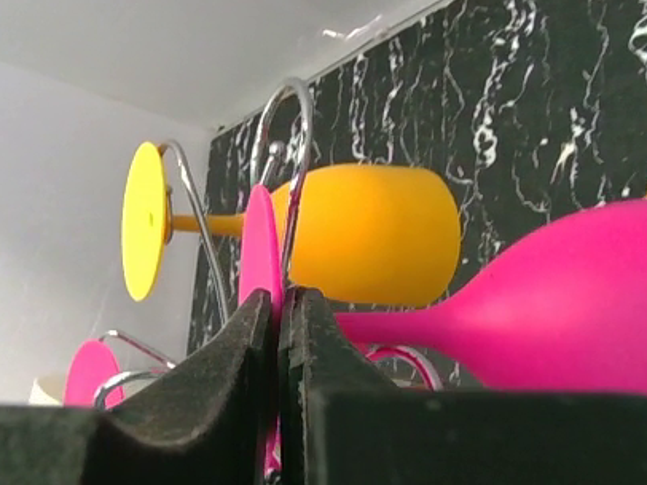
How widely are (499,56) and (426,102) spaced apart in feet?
0.308

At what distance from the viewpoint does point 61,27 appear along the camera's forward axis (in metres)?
0.813

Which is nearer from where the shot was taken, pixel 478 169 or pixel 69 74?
pixel 478 169

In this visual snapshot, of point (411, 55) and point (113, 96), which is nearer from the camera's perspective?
point (411, 55)

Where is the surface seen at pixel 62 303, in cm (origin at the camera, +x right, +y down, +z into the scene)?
(-37.4, 8.8, 89.5)

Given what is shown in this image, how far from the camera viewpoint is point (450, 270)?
1.153ft

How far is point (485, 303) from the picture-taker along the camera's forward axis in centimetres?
17.3

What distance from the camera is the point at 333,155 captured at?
771mm

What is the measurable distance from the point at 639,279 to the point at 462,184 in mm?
444

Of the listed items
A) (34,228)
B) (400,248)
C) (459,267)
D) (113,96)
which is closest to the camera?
(400,248)

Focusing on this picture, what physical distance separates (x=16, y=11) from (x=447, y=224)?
700 millimetres

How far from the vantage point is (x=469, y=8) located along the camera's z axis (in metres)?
0.640

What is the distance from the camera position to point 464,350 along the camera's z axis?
0.173 m

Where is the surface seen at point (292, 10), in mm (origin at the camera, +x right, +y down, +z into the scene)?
(-38, -282, 754)

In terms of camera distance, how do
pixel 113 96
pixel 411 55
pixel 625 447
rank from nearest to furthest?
pixel 625 447 < pixel 411 55 < pixel 113 96

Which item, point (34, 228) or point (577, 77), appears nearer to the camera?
point (577, 77)

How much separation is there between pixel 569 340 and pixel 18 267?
856mm

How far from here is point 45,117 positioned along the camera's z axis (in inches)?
36.12

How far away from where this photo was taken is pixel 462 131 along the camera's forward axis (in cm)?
61.0

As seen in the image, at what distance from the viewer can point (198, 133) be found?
1072 mm

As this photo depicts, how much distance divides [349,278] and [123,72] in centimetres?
71.2

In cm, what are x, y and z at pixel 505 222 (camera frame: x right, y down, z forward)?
(15.9, -1.8, 54.9)

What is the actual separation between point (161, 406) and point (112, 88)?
969 mm
